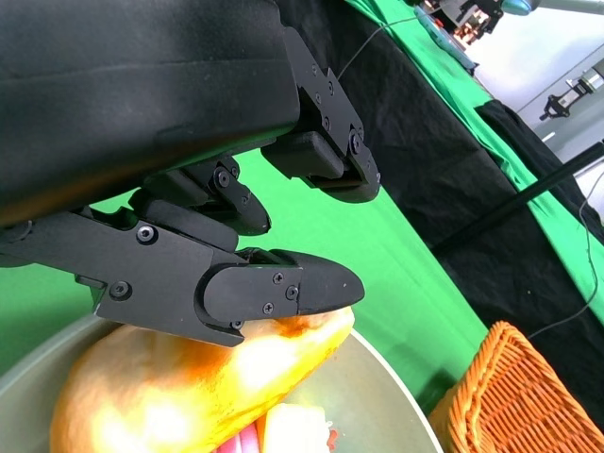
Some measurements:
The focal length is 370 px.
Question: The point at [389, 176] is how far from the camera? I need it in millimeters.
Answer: 834 millimeters.

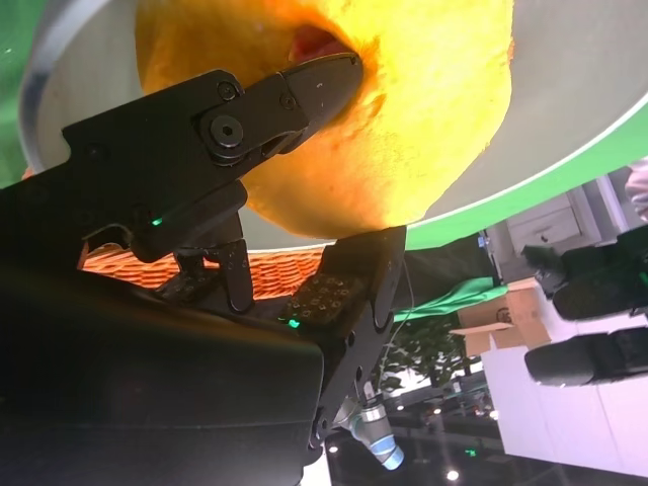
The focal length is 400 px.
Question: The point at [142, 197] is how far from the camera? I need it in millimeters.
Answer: 66 millimeters.

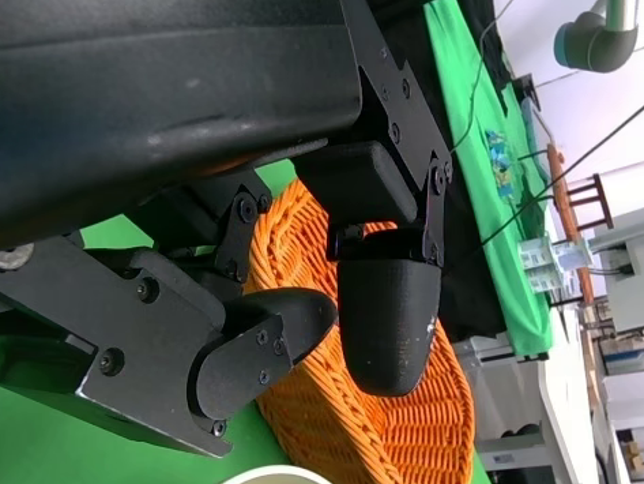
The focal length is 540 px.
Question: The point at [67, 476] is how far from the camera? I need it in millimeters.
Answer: 253 millimeters.

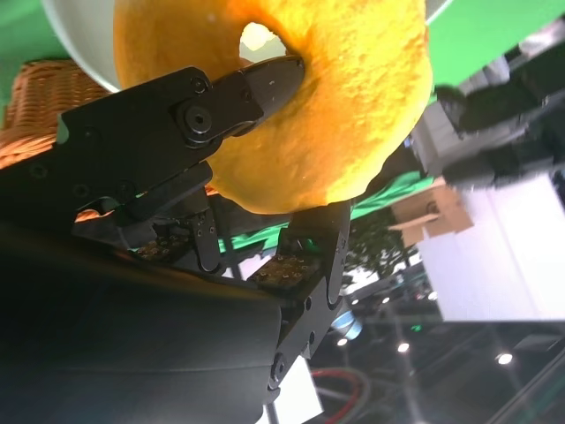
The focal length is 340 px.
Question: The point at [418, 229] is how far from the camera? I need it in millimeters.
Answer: 2368 millimeters.

